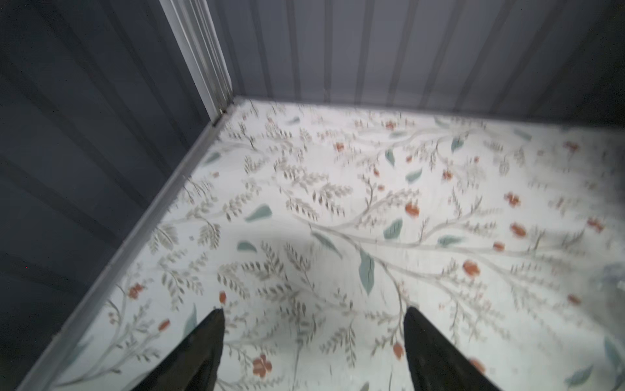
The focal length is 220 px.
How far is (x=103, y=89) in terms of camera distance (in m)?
0.24

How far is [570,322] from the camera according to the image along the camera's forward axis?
17.9 centimetres

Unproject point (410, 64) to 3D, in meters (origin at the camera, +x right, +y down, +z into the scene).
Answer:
(0.153, -0.192, 0.344)

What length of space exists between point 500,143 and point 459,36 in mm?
151

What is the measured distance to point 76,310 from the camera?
24.6cm

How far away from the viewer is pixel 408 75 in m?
0.36

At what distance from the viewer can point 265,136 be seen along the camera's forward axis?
0.33 meters

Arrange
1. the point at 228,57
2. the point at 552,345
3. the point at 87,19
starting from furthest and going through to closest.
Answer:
1. the point at 228,57
2. the point at 87,19
3. the point at 552,345

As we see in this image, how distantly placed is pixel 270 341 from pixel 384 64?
0.38 metres

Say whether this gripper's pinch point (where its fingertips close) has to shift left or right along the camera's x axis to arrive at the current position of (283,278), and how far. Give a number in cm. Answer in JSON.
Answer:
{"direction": "left", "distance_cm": 2.7}

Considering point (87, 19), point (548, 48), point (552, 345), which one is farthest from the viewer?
point (548, 48)

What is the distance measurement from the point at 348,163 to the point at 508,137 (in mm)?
234

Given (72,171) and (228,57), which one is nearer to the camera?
(72,171)

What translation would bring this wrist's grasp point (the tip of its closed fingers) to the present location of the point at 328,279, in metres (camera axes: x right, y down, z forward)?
(0.016, 0.023, 0.113)

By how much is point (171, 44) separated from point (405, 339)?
1.429 ft

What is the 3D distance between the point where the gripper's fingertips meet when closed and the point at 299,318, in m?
0.11

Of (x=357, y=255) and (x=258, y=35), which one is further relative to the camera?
(x=258, y=35)

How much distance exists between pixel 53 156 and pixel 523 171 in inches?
20.38

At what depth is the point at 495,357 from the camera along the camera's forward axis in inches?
6.61

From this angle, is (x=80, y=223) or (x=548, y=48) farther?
(x=548, y=48)

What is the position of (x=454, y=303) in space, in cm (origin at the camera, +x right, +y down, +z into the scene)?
(12.4, 8.8, 19.1)

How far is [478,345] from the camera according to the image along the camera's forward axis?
0.17m

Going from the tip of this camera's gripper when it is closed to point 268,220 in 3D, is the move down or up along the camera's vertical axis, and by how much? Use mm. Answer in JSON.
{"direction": "up", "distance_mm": 25}

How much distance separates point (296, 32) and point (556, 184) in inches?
15.61

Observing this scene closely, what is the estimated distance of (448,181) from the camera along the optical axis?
0.27 meters

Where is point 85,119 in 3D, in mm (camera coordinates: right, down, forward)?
(-241, -75, 232)

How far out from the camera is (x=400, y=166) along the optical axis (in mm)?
286
